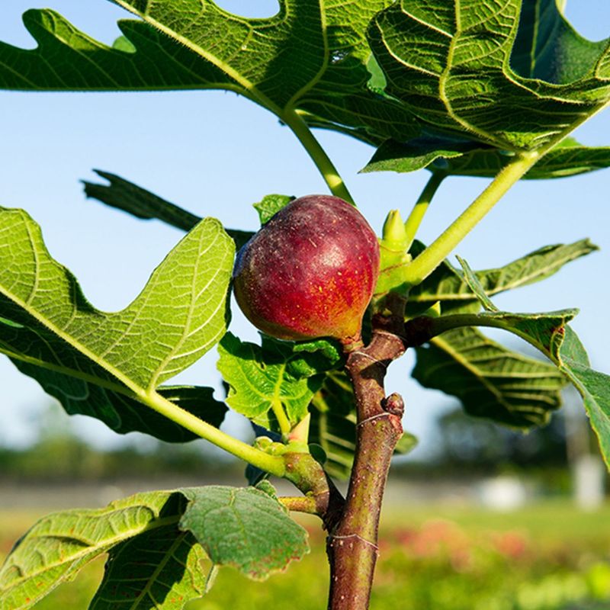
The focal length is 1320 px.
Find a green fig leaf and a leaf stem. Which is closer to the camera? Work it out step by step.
Green fig leaf: at (491, 279), depth ≈ 49.3 cm
Leaf stem: at (214, 435), depth ≈ 41.3 cm
Depths: 41.3 < 49.3
Closer: leaf stem
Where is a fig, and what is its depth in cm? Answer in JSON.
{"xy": [309, 271], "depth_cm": 39.0}
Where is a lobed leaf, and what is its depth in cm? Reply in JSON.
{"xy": [126, 406], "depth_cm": 45.2}
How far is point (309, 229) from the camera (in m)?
0.39
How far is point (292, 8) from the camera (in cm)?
41.8
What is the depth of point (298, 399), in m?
0.43
